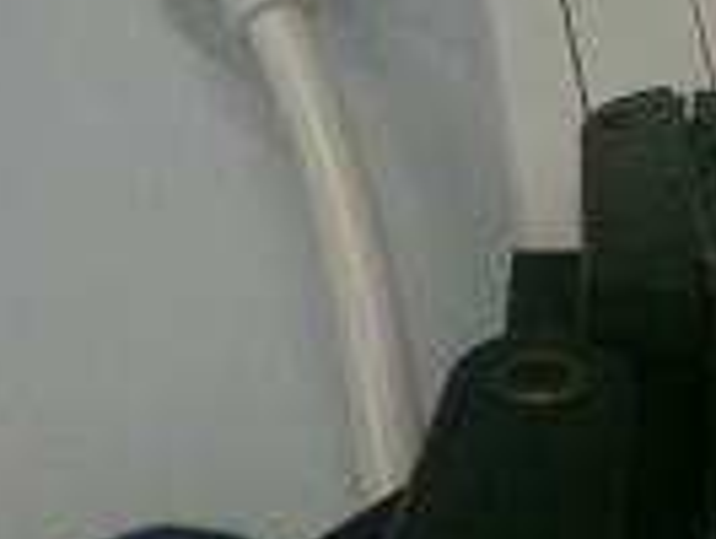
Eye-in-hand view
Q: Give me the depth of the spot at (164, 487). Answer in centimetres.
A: 15 cm
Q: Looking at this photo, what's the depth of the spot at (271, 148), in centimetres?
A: 16 cm
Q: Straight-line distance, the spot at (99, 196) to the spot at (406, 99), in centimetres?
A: 4 cm
